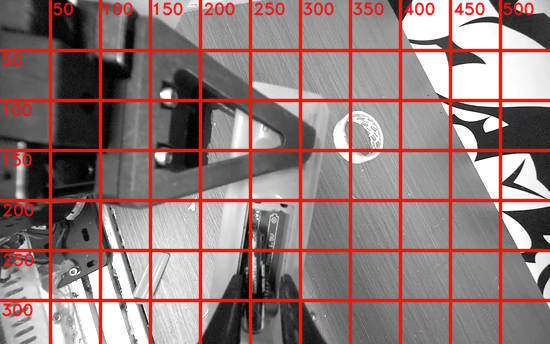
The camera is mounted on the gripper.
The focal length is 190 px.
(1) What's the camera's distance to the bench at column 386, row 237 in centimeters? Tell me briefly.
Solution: Maybe 36.2 centimetres.
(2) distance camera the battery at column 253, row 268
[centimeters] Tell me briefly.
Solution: Maybe 9.0 centimetres.
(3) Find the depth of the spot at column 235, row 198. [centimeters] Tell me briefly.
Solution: Its depth is about 9.7 centimetres.
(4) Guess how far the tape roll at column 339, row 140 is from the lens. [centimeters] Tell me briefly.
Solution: 36.3 centimetres.
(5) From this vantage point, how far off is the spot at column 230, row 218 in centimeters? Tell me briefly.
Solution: It's 9.8 centimetres away.
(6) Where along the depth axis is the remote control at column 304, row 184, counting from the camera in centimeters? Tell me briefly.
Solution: Its depth is about 9.8 centimetres.
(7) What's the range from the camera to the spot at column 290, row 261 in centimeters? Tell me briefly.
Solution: The spot at column 290, row 261 sits about 9.9 centimetres away.
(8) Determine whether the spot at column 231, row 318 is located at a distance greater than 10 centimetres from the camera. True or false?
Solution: false
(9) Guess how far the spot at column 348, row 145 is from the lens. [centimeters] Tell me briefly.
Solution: About 35.4 centimetres.
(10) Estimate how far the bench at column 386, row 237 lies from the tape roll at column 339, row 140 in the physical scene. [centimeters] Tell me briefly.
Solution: About 19.5 centimetres.
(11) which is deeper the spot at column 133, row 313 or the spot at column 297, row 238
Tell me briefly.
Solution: The farther one is the spot at column 133, row 313.
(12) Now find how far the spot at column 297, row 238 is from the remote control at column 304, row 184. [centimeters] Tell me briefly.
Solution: The distance is about 2.7 centimetres.
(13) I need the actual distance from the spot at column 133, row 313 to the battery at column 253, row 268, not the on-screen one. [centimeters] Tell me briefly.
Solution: Approximately 26.7 centimetres.
